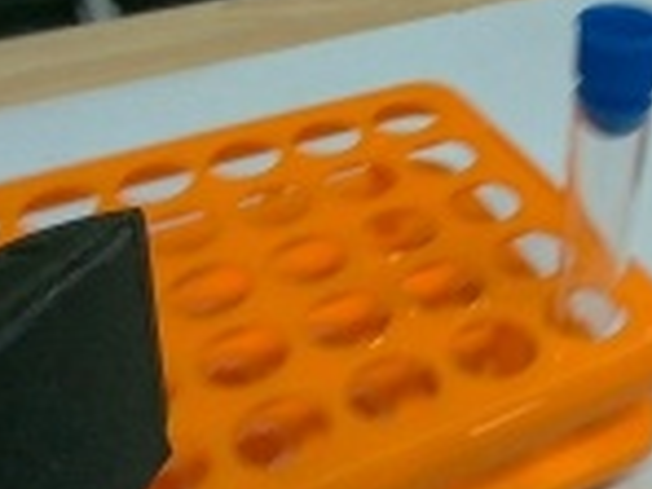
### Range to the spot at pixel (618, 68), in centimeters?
15.5 cm

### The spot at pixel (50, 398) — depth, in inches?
3.0 in

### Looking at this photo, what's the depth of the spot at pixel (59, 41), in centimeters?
46.0 cm

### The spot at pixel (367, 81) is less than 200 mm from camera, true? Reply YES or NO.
NO

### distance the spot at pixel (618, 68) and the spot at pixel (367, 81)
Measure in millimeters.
226 mm

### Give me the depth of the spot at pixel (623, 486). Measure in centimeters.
22.1 cm

